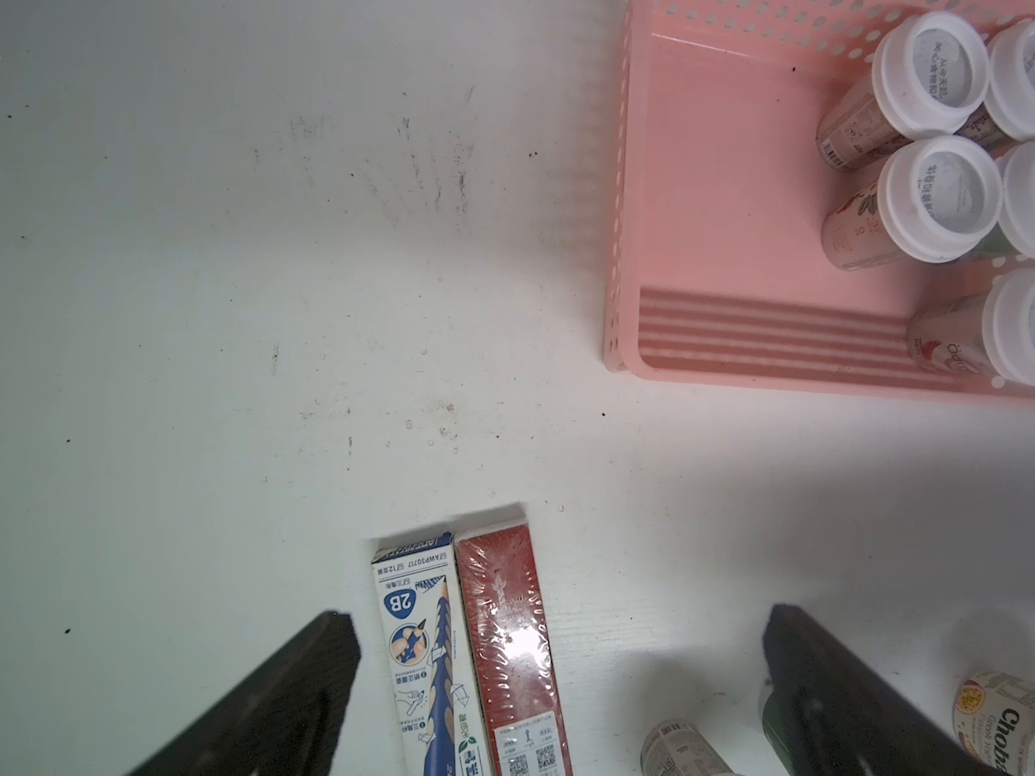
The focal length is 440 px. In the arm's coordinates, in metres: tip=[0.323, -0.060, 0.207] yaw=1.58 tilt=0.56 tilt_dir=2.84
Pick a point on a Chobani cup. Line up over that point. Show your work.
Chobani cup: at (1034, 731)
Going straight down, the gripper lands at: (509, 482)
Gap right in the picture ≈ 0.350 m
Gap up in the picture ≈ -0.159 m
Picture right, in the arm's axes = (cos(yaw), sin(yaw)) = (cos(1.58), sin(1.58)) = (-0.009, 1.000)
Picture up, in the arm's axes = (-sin(yaw), cos(yaw)) = (-1.000, -0.009)
Move = gap right × picture right + gap up × picture up = 0.350 × (-0.009, 1.000) + (-0.159) × (-1.000, -0.009) = (0.156, 0.351) m
Target = tip + move = (0.323, -0.060) + (0.156, 0.351) = (0.479, 0.291) m
Distance to move = √(0.156² + 0.351²) = 0.384 m
Lined up before moving (within 0.02 m)? 0.384 ≥ 0.02, so no
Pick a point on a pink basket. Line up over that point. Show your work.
Pink basket: at (733, 305)
Going straight down, the gripper lands at: (509, 482)
Gap right in the picture ≈ 0.163 m
Gap up in the picture ≈ 0.117 m
Picture right, in the arm's axes = (cos(yaw), sin(yaw)) = (cos(1.58), sin(1.58)) = (-0.009, 1.000)
Picture up, in the arm's axes = (-sin(yaw), cos(yaw)) = (-1.000, -0.009)
Move = gap right × picture right + gap up × picture up = 0.163 × (-0.009, 1.000) + 0.117 × (-1.000, -0.009) = (-0.118, 0.162) m
Target = tip + move = (0.323, -0.060) + (-0.118, 0.162) = (0.205, 0.102) m
Distance to move = √((-0.118)² + 0.162²) = 0.200 m
Lined up before moving (within 0.02 m)? 0.200 ≥ 0.02, so no
